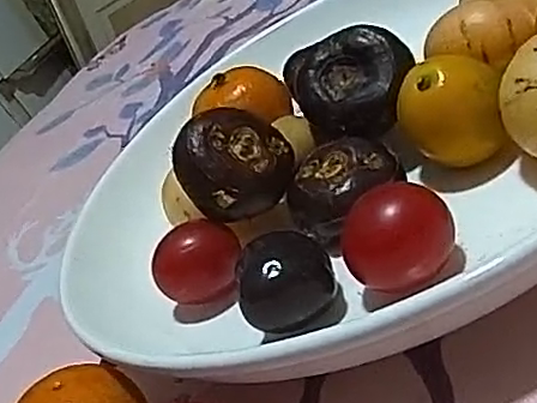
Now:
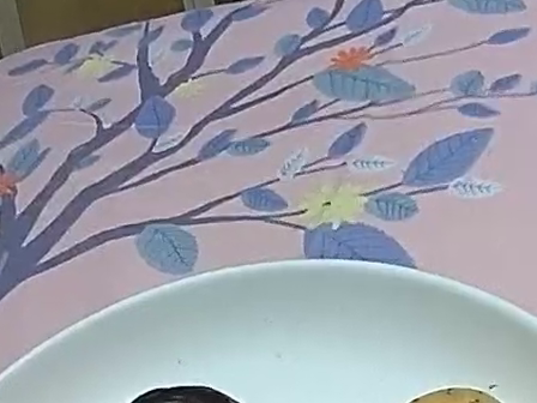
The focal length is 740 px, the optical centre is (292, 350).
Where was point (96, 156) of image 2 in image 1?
[229, 29]
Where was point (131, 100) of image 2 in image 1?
[247, 1]
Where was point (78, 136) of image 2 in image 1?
[211, 27]
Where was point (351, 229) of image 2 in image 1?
out of view
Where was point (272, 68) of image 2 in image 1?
out of view
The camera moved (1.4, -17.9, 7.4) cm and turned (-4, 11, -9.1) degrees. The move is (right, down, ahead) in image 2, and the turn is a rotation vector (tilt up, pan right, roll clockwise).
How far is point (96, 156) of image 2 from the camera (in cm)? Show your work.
Same point in image 1: (229, 29)
Lens distortion: too large to triangulate
Depth: about 42.3 cm
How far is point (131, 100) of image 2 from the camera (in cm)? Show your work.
Same point in image 1: (247, 1)
Lens distortion: too large to triangulate
Depth: about 47.4 cm
